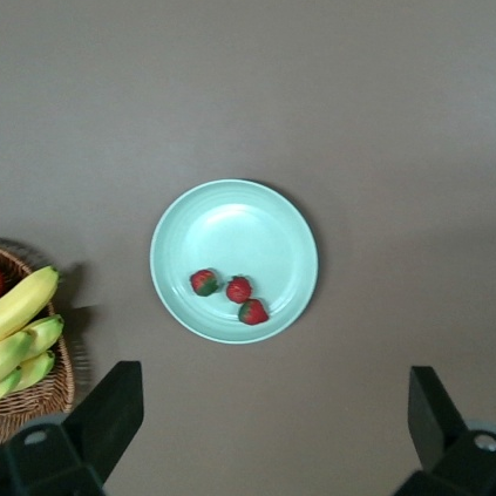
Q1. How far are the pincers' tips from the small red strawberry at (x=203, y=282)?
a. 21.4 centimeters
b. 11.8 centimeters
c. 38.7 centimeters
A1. c

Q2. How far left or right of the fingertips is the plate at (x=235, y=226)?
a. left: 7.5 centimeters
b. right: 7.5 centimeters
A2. a

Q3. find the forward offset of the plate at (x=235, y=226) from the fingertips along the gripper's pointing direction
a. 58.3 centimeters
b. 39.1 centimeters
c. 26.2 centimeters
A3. b

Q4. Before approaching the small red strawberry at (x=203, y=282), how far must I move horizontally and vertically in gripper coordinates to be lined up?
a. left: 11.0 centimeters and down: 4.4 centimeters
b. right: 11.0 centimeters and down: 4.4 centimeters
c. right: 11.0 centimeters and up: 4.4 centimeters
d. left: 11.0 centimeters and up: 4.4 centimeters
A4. a

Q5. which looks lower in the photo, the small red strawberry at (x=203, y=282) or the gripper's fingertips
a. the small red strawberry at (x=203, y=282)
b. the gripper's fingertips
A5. b

